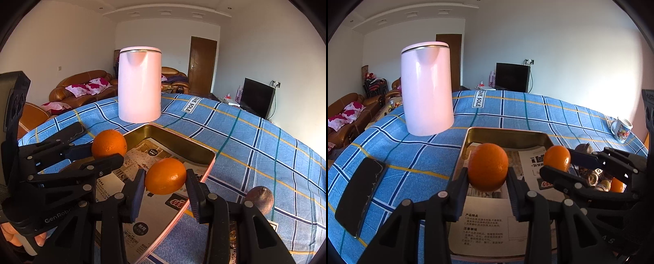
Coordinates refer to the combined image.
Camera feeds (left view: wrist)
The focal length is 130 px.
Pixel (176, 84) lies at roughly 306 cm from the camera.
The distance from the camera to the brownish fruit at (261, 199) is 12 cm.
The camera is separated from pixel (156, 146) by 26 cm.
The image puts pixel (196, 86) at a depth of 402 cm.
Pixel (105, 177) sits 18 cm from the camera.
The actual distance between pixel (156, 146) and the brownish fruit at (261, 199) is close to 22 cm.
